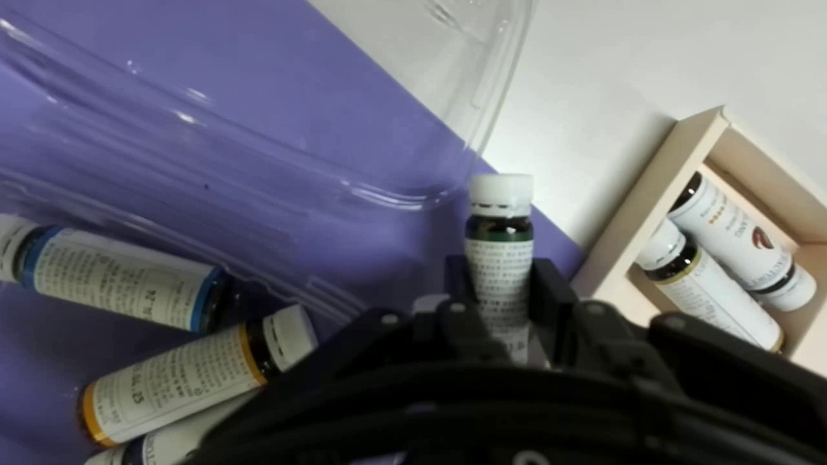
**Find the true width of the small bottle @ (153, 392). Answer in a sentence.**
The real width of the small bottle @ (153, 392) is roughly 2.3 centimetres.

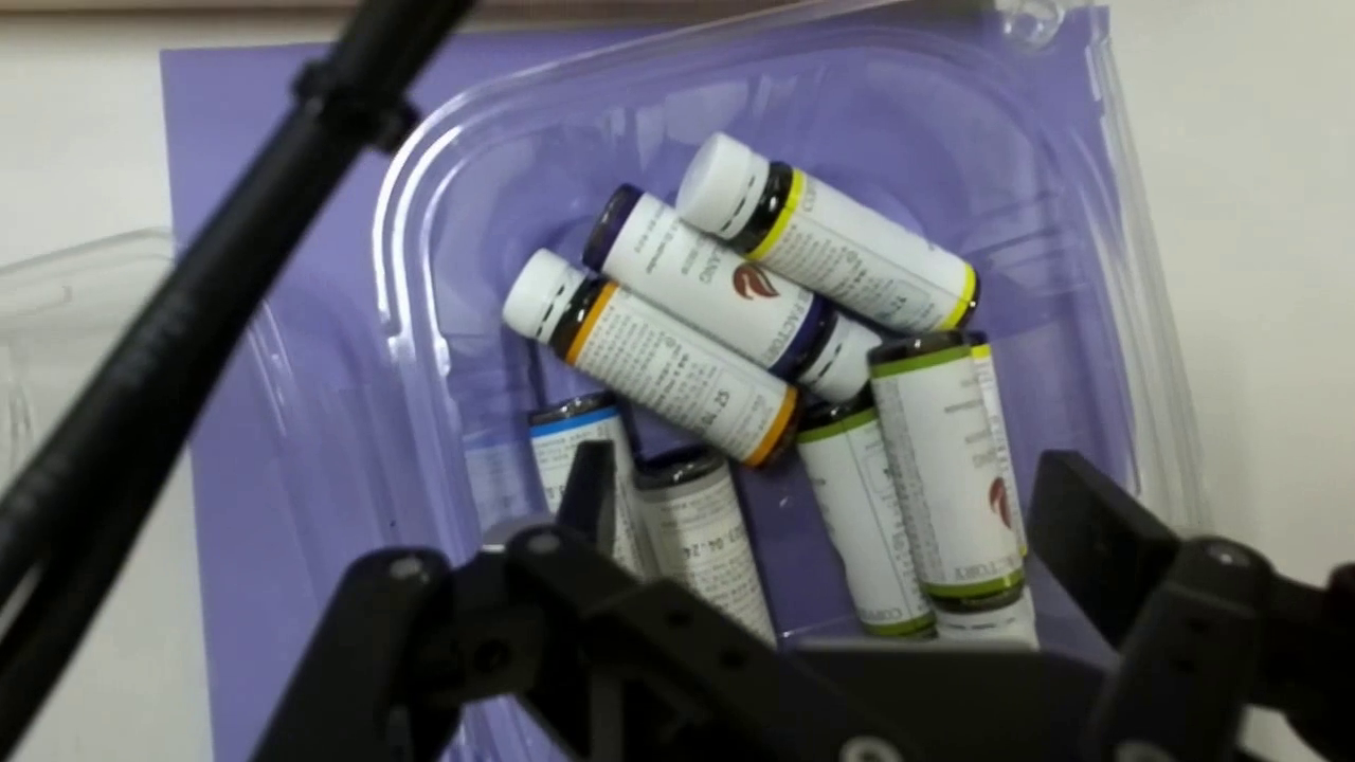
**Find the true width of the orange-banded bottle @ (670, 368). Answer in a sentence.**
The real width of the orange-banded bottle @ (670, 368) is roughly 2.2 centimetres.

